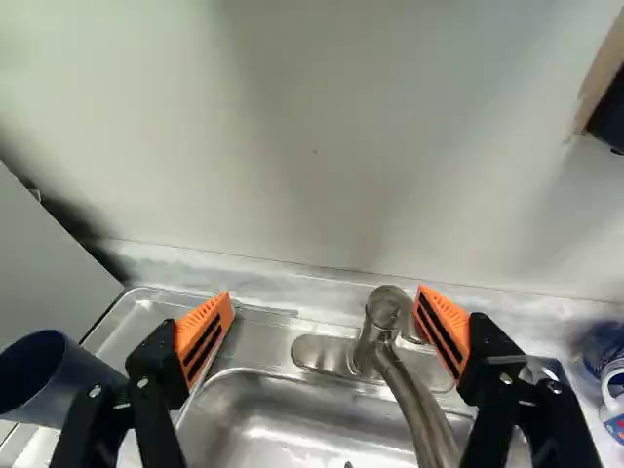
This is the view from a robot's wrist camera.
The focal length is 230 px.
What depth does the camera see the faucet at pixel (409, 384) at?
8.0 inches
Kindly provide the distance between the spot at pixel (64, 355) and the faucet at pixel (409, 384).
13.5 inches
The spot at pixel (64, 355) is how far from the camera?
9.2 inches
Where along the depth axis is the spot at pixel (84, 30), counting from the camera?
8.5 inches
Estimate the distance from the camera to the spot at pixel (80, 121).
11.3 inches
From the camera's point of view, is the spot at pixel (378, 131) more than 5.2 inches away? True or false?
true
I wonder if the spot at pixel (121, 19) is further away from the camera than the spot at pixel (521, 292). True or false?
false
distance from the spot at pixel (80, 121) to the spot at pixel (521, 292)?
26.4 inches
